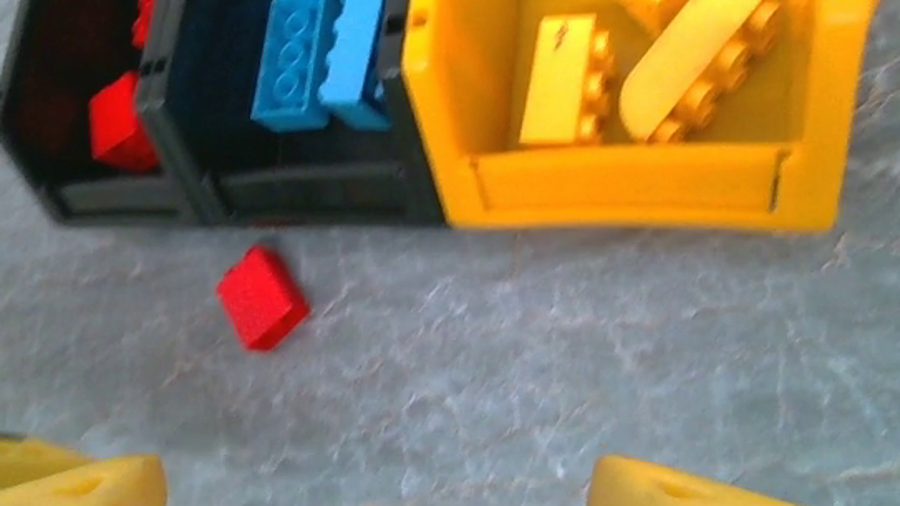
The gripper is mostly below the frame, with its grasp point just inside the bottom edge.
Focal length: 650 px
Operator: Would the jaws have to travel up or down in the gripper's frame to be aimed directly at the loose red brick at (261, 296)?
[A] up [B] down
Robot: B
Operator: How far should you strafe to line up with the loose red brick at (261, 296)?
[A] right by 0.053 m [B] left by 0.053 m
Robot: B
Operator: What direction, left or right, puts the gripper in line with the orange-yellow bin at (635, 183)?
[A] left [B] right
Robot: B
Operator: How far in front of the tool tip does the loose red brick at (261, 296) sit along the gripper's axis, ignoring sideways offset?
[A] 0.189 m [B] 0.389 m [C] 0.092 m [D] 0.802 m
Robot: A
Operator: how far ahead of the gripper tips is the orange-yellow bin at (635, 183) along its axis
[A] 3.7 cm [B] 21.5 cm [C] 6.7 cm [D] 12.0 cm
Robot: D
